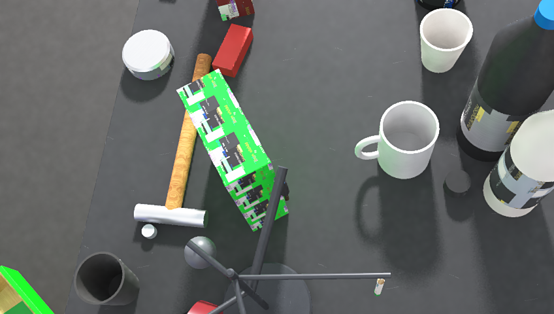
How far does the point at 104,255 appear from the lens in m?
0.763

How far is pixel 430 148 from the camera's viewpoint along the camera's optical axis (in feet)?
2.469

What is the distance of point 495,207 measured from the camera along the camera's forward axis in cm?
79.3

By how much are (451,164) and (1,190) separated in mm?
1607

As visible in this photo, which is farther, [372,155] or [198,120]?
[372,155]

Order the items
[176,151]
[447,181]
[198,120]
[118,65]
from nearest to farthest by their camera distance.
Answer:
[198,120] < [447,181] < [176,151] < [118,65]

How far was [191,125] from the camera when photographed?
890 millimetres

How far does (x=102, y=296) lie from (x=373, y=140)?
44.7 centimetres

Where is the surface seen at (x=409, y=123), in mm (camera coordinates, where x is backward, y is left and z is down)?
(-832, -199, -51)

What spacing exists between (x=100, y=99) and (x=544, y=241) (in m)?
1.606

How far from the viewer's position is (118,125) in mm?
934

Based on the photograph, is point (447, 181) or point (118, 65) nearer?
point (447, 181)

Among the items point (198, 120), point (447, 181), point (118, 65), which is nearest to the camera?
point (198, 120)

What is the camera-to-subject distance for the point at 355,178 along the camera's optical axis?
33.34 inches

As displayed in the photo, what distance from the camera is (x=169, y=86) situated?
3.123 ft

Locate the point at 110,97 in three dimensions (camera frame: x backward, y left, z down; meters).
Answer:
(-1.982, 0.597, -0.212)

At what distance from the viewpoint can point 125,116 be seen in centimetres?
94.0

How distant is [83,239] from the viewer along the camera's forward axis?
863 millimetres

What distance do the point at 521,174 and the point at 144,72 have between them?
60.6 cm

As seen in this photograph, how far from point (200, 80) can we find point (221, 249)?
26.9 cm

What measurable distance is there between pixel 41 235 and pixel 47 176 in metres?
0.204

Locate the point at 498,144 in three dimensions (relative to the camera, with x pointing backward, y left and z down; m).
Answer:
(-0.770, -0.309, -0.018)
